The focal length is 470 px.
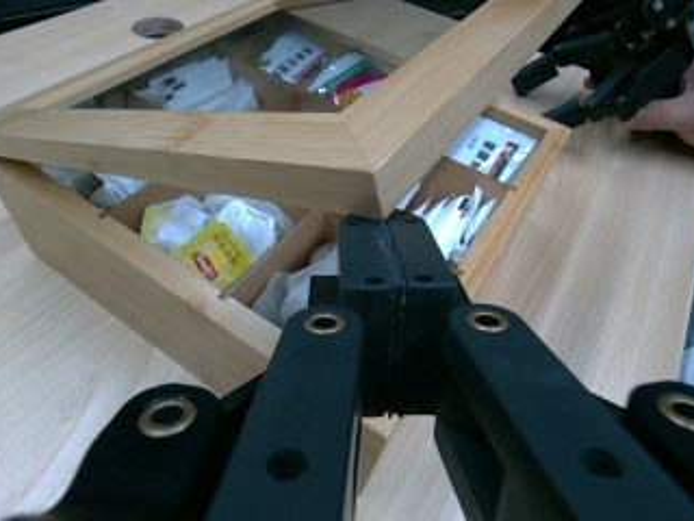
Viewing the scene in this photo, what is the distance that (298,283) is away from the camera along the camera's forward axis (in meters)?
0.199

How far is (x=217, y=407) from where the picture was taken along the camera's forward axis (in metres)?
0.062

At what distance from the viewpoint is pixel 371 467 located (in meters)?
0.174

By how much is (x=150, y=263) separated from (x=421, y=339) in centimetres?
13.5

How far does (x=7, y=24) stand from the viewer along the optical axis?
3.103ft

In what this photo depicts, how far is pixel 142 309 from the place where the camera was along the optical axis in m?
0.216

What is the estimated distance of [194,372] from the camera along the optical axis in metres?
0.230

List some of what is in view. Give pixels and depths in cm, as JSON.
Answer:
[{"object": "lid", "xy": [211, 146], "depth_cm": 13.7}]

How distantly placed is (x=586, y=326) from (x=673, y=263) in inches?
4.06

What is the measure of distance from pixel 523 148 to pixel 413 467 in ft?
0.631

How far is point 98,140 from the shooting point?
166 millimetres

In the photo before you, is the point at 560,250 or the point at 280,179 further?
the point at 560,250

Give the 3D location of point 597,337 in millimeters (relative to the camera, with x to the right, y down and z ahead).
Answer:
(149, 46, 279)

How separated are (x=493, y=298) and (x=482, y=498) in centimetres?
23.0

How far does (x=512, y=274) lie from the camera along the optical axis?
0.303 metres

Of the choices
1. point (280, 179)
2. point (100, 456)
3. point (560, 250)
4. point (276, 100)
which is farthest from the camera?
point (560, 250)

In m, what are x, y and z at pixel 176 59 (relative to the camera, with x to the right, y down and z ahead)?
(-0.103, -0.121, 0.280)

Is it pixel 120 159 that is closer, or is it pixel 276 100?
pixel 120 159
